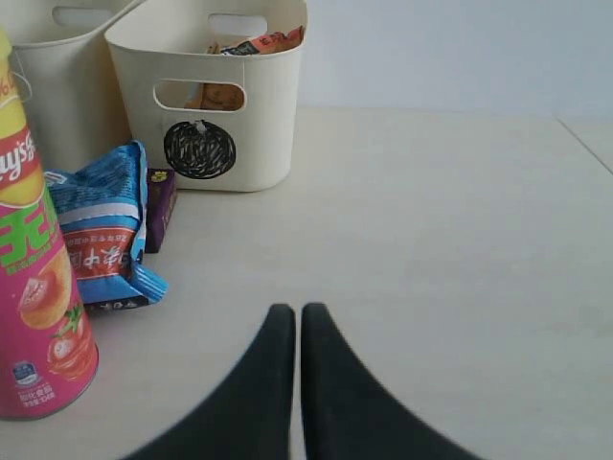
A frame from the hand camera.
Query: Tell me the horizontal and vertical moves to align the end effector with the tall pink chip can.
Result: Left: 13.2 centimeters; down: 8.1 centimeters.
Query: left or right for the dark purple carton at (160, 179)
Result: Left.
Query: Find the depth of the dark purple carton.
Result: 43.3 centimeters.
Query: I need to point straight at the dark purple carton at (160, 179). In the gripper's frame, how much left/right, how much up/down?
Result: Left: 12.8 centimeters; down: 5.3 centimeters.
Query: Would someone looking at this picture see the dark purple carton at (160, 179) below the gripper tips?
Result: No.
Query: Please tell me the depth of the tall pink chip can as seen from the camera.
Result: 24.8 centimeters.
